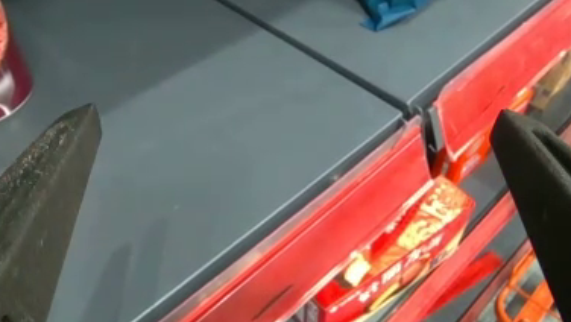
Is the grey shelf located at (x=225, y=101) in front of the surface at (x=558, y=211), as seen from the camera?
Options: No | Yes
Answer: No
